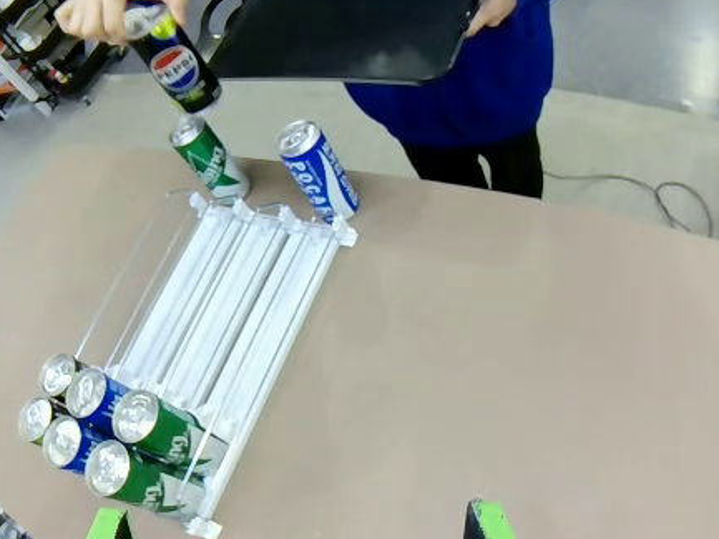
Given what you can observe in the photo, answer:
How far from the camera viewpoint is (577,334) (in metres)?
0.565

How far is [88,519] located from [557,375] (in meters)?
0.555

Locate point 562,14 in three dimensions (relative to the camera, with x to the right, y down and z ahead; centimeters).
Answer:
(76.6, -96.8, 206.3)

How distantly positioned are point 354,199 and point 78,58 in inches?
108.08

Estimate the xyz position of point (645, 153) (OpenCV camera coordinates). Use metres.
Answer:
(0.857, -0.361, 1.667)

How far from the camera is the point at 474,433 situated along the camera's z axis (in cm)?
54.8

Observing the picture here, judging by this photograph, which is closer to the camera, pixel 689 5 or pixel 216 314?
pixel 216 314

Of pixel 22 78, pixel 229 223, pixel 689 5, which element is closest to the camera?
pixel 229 223

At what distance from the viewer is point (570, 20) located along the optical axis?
6.668ft

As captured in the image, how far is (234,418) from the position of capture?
0.627 metres

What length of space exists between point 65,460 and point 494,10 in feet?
2.157

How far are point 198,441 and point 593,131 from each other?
63.31 inches

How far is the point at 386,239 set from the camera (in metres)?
0.691

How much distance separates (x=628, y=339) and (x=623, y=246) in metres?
0.104

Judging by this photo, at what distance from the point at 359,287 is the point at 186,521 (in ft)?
1.030

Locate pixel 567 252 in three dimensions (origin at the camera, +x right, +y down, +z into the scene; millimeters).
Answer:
(217, -20, 611)

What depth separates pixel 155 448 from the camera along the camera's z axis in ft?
1.680

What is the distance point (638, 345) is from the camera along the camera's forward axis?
0.538 m

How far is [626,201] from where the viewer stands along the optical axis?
160.8cm

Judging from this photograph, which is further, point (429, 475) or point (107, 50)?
point (107, 50)

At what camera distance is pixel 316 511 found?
1.823 ft

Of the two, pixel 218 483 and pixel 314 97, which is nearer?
pixel 218 483

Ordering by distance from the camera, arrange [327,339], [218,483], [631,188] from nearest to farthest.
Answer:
[218,483] → [327,339] → [631,188]
